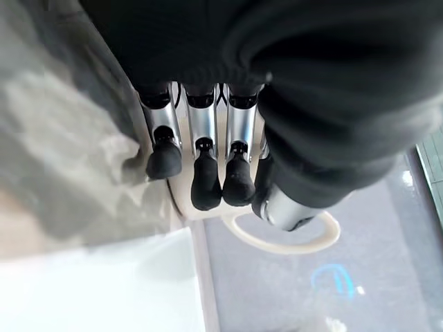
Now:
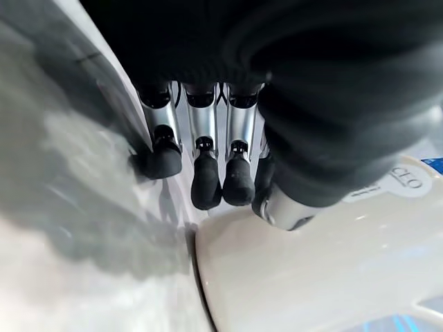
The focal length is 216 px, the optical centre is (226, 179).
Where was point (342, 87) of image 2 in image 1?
on the gripper
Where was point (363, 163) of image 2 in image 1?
on the gripper
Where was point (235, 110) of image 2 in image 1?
on the gripper
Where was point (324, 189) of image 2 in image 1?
on the gripper
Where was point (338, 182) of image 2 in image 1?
on the gripper
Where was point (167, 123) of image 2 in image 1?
on the gripper
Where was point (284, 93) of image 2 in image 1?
on the gripper
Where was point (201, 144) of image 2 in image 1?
on the gripper
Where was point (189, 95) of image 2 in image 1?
on the gripper
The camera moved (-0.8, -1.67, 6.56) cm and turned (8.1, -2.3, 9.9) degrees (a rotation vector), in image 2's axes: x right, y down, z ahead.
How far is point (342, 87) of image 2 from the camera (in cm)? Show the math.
Match in image 1: it moves with the camera, so can't triangulate
Depth by eye ≈ 5.0 cm
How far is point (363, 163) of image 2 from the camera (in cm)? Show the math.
Match in image 1: it moves with the camera, so can't triangulate
Depth by eye ≈ 6.6 cm
